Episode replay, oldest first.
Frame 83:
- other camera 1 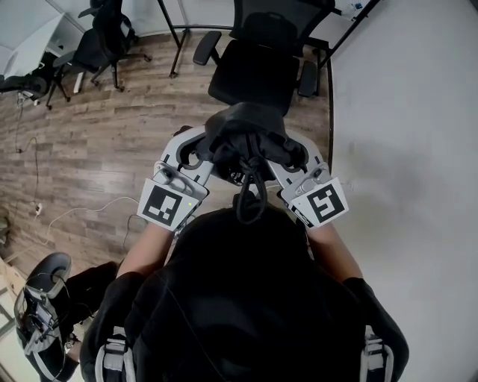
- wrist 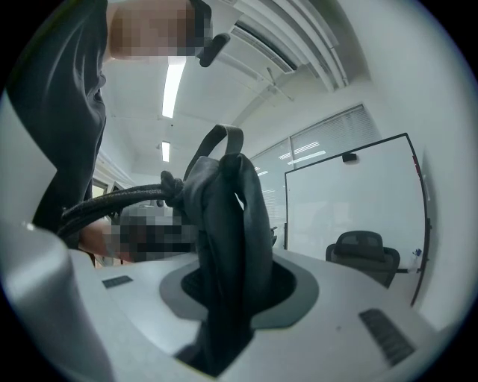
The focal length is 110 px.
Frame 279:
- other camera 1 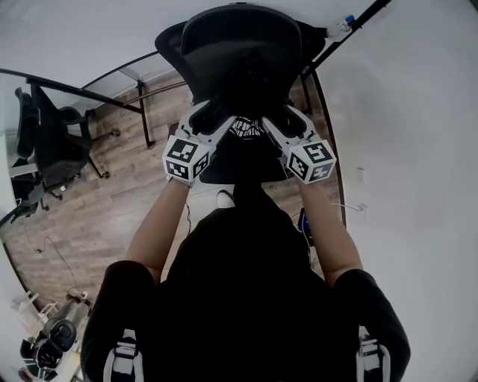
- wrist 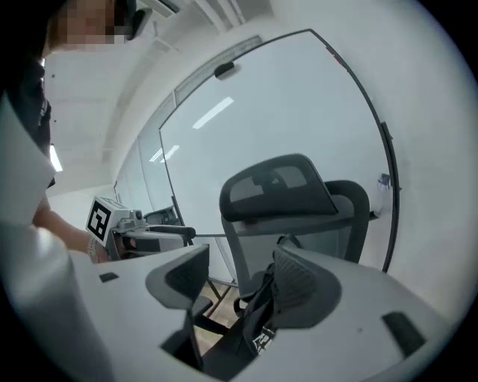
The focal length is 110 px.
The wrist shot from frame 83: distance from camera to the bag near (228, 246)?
Close to 0.07 meters.
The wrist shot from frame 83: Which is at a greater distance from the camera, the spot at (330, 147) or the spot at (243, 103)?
The spot at (243, 103) sits farther back.
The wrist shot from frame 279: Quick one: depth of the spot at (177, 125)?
The depth is 0.64 meters.
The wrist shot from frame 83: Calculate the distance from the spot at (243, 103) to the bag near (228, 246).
Around 2.71 meters, point to point.
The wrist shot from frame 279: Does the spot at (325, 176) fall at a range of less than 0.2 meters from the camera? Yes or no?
no
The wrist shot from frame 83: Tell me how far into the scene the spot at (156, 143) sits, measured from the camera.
2.94 meters, roughly.
